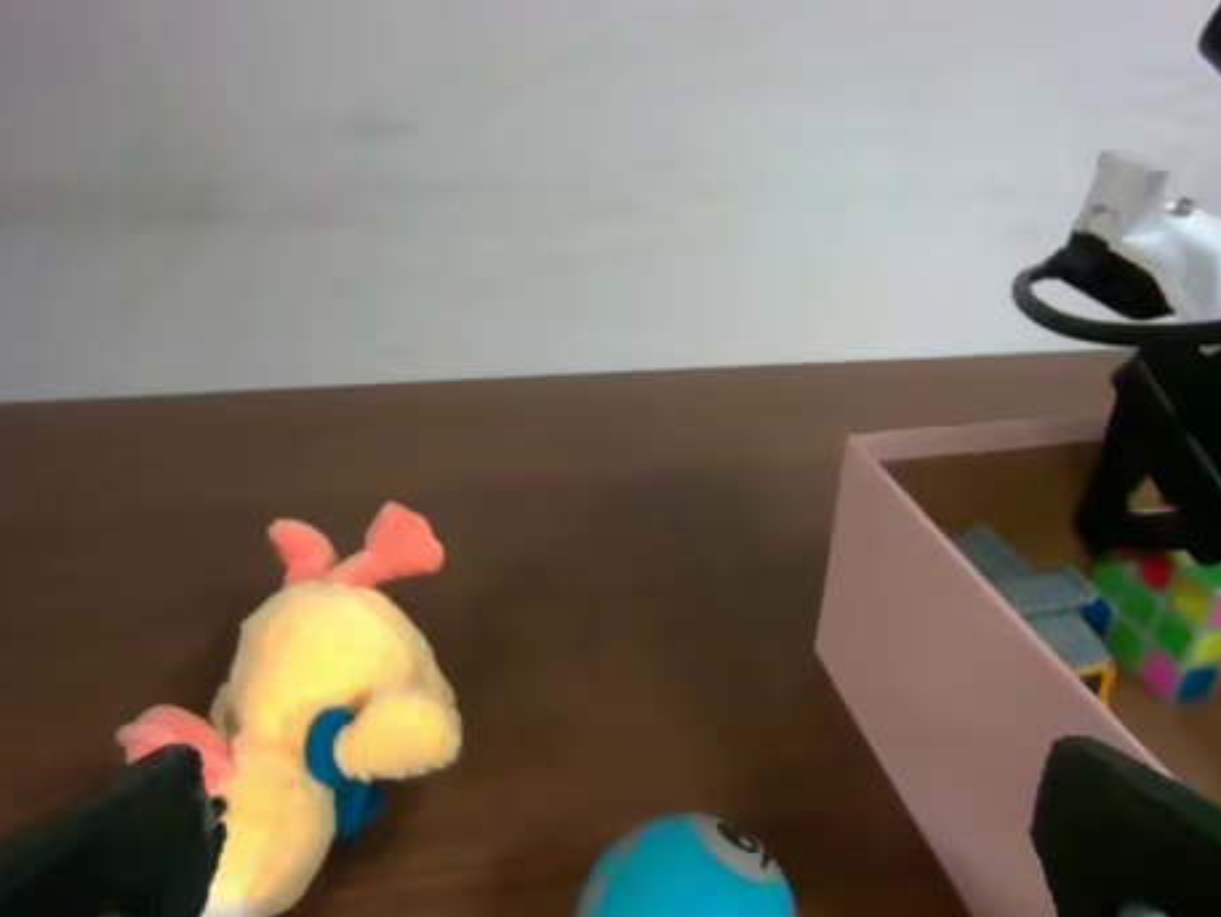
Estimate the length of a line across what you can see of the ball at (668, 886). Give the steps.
True size ≈ 5.2 cm
Opposite edges: (585, 886), (790, 886)
Apparent size = 790 - 585 = 205 px
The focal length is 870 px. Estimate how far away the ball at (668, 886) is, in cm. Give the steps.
Distance from the camera = focal length * true size / apparent size = 870 * 5.2 / 205 = 22.1 cm
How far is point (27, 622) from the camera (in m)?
0.383
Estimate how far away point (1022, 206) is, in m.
0.631
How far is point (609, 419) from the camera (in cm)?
56.9
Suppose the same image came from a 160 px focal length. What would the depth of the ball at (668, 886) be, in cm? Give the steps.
Distance from the camera = focal length * true size / apparent size = 160 * 5.2 / 205 = 4.1 cm
